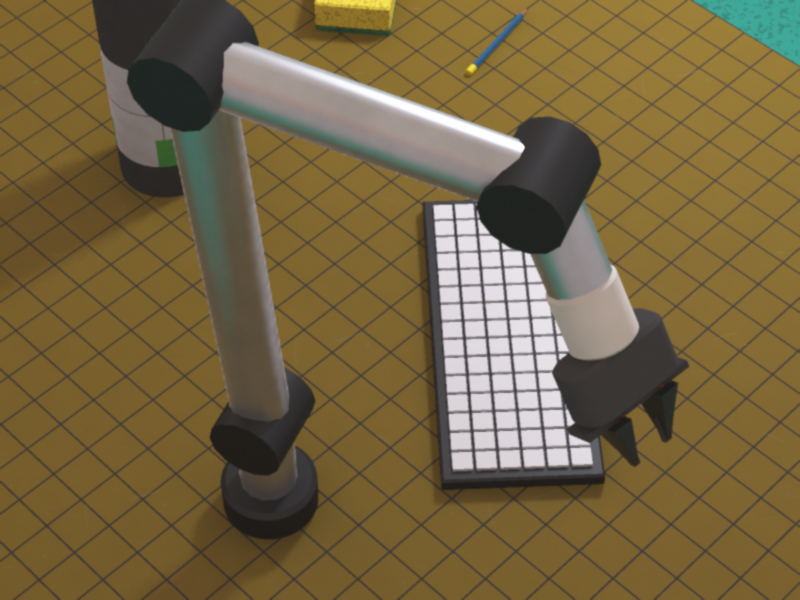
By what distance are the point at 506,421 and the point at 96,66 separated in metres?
0.57

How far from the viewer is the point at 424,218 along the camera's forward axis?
1.69 meters

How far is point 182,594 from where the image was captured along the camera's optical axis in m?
1.46

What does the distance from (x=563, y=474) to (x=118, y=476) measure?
35.5 centimetres

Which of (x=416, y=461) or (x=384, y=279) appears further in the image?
(x=384, y=279)

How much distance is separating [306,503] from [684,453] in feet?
1.02

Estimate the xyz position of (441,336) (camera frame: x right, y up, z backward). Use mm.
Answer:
(35, -31, -1600)

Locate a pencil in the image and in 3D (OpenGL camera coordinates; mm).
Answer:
(495, 43), at (92, 247, -1837)

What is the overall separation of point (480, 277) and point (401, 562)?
0.934 feet

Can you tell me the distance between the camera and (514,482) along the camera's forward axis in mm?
1513

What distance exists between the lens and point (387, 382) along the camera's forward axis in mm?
1587

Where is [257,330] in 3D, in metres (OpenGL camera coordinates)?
(-0.099, -0.021, -1.321)

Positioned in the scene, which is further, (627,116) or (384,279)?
(627,116)

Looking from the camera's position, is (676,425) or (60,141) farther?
(60,141)

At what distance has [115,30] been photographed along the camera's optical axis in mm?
1572

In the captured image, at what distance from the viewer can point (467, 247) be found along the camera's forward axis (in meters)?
1.66

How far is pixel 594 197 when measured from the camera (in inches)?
67.67

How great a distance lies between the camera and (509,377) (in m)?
1.57
